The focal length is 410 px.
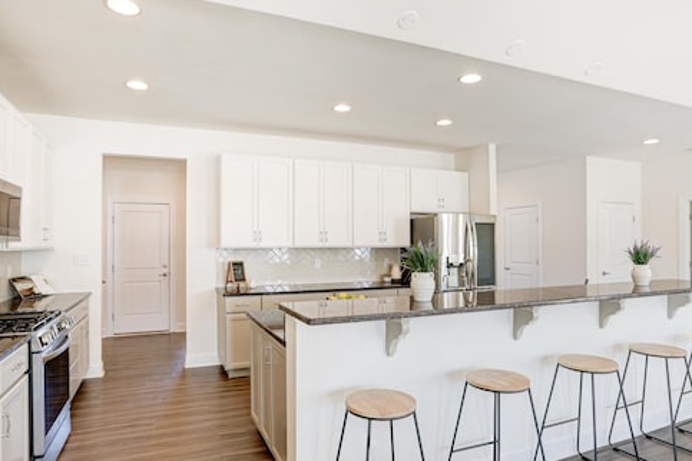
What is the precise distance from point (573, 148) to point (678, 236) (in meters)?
2.22

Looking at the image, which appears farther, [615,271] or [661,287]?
[615,271]

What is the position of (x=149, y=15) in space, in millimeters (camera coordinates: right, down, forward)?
(-1074, -1177, 2182)

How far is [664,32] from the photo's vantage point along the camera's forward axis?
316 cm

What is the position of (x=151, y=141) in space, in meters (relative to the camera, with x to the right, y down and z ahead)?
(-2.13, -0.98, 4.35)

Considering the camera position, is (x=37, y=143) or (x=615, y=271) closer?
(x=37, y=143)

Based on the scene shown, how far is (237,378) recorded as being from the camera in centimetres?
409

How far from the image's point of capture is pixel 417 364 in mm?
2267

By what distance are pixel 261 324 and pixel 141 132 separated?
2.89 meters

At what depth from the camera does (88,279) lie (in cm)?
413

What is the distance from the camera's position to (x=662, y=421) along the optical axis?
313 centimetres

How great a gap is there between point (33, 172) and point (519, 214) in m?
6.55

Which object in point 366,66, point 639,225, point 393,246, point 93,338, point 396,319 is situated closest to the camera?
point 396,319

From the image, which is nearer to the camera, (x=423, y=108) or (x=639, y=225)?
(x=423, y=108)

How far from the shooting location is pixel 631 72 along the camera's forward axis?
3.32 m

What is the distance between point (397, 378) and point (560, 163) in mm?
5321

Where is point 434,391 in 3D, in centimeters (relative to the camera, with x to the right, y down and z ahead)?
(50, 91, 231)

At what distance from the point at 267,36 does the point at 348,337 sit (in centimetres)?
181

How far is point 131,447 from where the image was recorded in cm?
273

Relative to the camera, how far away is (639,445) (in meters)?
2.86

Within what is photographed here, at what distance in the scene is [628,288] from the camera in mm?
2963

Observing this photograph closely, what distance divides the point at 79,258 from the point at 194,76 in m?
2.41

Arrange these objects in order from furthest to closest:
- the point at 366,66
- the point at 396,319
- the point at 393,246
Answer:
1. the point at 393,246
2. the point at 366,66
3. the point at 396,319
